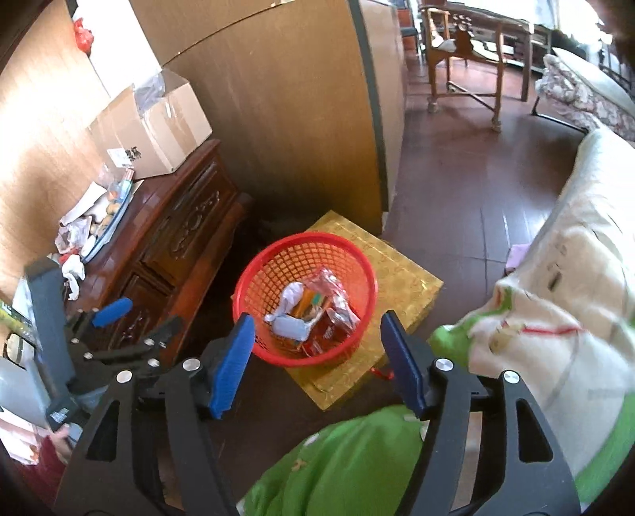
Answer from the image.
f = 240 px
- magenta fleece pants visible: False.
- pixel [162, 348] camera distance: 15.4 cm.
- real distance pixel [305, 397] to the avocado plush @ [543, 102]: Not in view.
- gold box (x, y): [401, 286]
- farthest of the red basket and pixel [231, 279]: Pixel [231, 279].
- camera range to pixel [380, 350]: 42.8 cm.
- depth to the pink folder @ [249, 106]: Not in frame.
